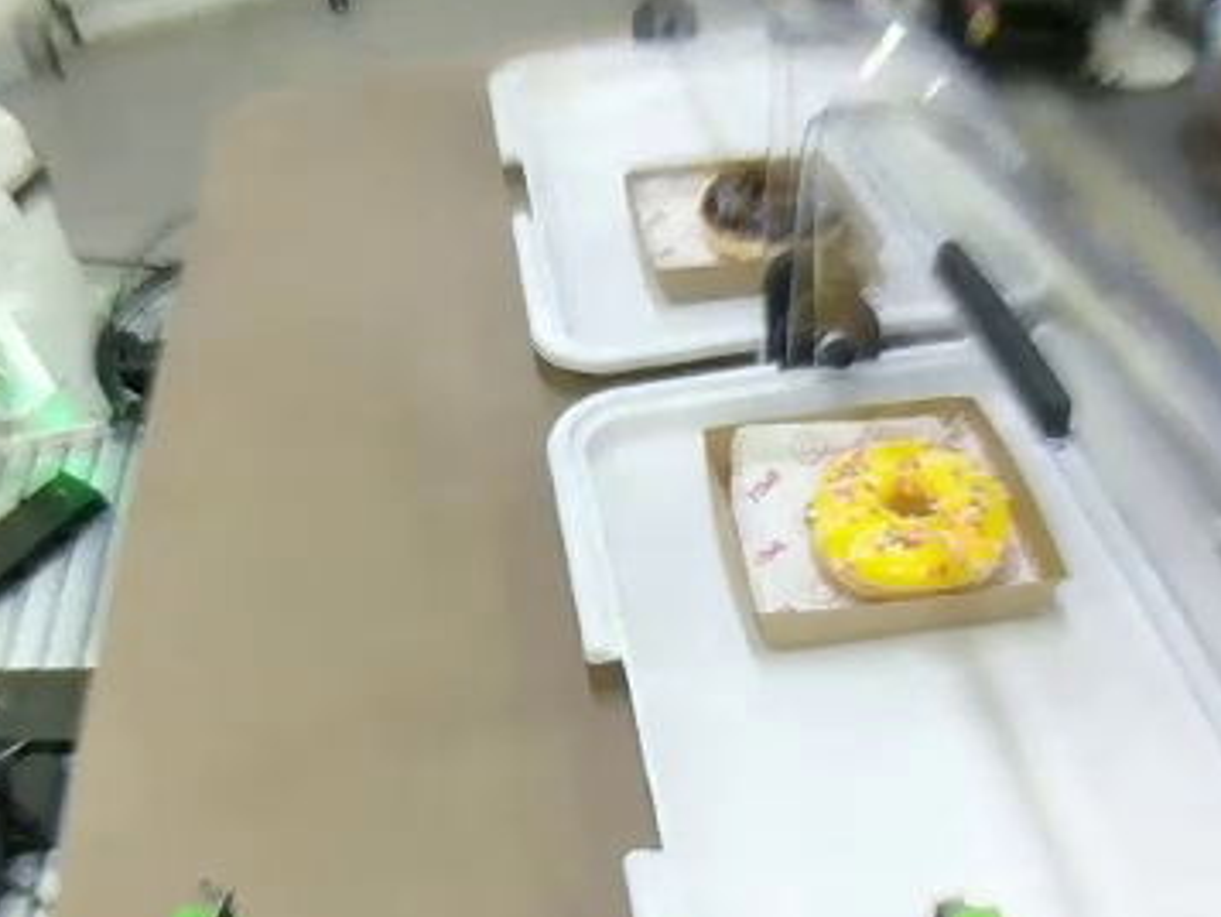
> If the white tray at [1061, 771] gets towed away from the middle of the image, which side goes first, left or right? Answer in JSON.
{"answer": "right"}
> Suppose a robot drags the yellow donut a little to the right. Relative to the image, is that away from the centre or toward the centre? Answer in JSON.
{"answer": "away from the centre"}
